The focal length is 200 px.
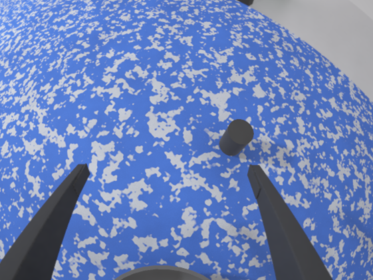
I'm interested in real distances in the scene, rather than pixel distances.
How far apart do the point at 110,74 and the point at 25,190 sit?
15.8 centimetres

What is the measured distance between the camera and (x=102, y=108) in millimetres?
189

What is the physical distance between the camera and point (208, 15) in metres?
0.263

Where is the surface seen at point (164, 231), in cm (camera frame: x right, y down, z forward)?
(-1.8, 7.6, 15.1)

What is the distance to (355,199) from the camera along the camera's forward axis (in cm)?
17.1

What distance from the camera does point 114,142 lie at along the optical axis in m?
0.176

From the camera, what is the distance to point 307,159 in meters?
0.186

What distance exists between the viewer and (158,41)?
230 mm

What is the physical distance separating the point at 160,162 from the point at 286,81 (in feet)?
0.605

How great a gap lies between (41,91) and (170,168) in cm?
18.2

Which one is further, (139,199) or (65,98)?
(65,98)

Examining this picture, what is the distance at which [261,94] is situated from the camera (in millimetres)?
212

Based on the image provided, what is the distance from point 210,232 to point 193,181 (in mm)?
47

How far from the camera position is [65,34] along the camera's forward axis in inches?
9.09

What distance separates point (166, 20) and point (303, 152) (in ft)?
0.823

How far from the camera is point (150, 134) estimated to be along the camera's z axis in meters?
0.183

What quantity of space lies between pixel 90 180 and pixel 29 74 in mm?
182

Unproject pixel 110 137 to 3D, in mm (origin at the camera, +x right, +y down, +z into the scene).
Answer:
(-71, -2, 178)

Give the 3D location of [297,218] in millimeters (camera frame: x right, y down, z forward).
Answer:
(107, 77, 162)
